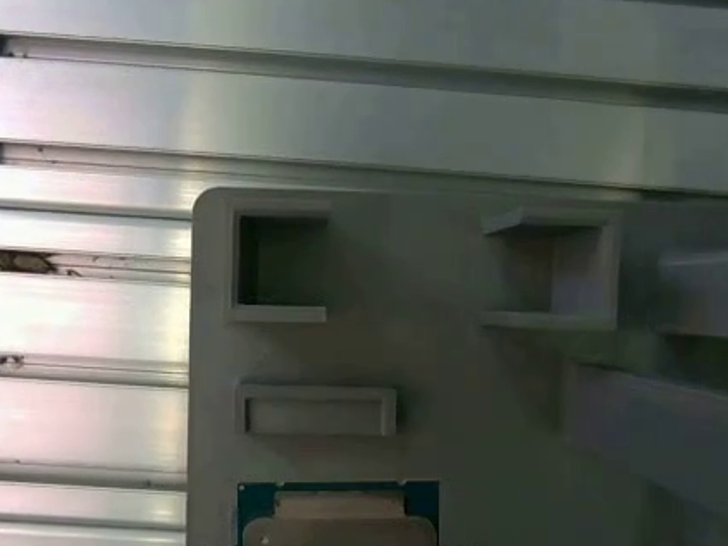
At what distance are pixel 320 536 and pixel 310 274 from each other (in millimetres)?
125

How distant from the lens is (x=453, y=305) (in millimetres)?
258

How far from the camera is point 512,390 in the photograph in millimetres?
261

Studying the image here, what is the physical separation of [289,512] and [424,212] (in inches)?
5.60

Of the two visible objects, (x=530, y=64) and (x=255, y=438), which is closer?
(x=255, y=438)

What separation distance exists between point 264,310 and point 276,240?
0.149 ft

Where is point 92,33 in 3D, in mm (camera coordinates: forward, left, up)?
(250, 101, 89)

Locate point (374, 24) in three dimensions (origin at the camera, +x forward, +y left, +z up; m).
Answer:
(0.263, -0.003, 0.093)

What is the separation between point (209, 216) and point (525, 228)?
112 mm

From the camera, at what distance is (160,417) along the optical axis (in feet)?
0.817

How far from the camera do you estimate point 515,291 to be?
26.1cm

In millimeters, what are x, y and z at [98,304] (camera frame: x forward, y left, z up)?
(248, 100, -12)

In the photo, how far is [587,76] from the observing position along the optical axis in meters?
0.273

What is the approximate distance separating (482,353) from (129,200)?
0.144 metres

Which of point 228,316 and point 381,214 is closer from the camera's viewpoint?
point 228,316

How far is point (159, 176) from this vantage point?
25.2 cm

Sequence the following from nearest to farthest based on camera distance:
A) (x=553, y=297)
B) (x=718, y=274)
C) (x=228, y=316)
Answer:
(x=228, y=316)
(x=718, y=274)
(x=553, y=297)

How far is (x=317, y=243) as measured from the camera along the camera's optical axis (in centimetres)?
25.2

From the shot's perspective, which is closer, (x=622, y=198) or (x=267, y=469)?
(x=267, y=469)

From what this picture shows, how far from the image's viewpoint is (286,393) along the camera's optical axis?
23.7 centimetres

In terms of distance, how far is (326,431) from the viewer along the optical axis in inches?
9.38

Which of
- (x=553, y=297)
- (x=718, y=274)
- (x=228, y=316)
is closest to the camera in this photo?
(x=228, y=316)

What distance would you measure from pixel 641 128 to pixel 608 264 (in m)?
0.078
